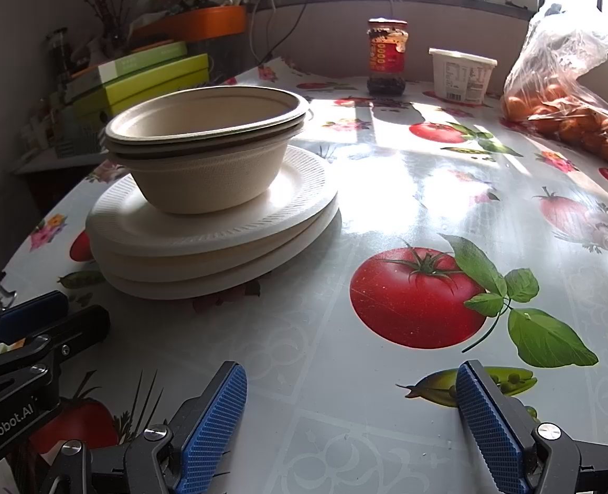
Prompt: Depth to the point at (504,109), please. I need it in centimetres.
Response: approx. 38.6 cm

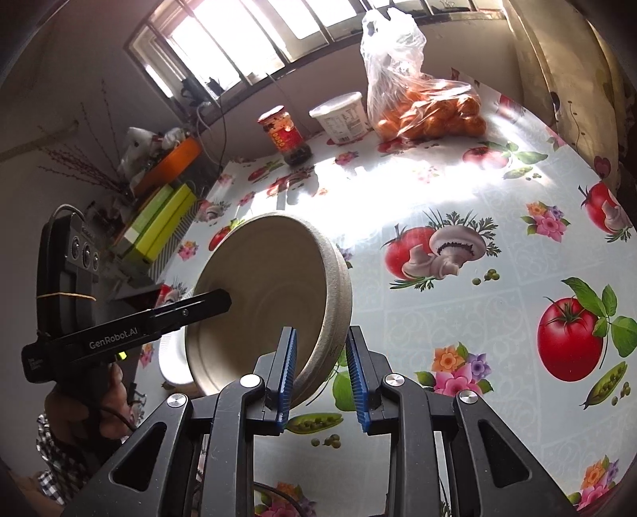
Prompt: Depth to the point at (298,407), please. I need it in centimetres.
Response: approx. 18.7 cm

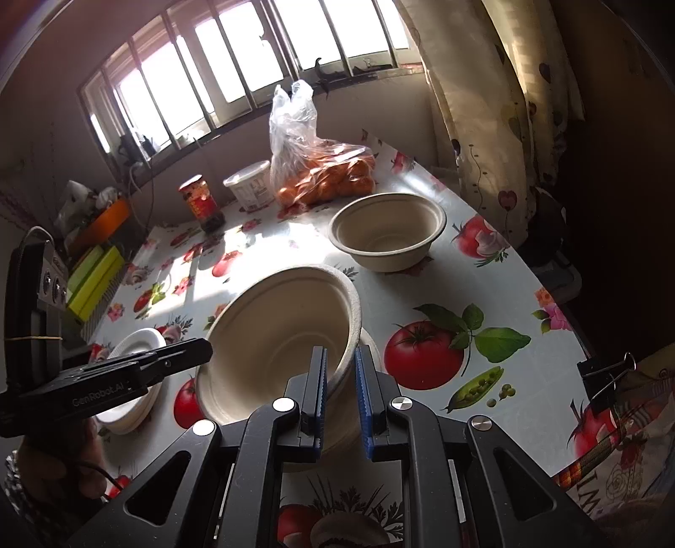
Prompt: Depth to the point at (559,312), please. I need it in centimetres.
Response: approx. 17.4 cm

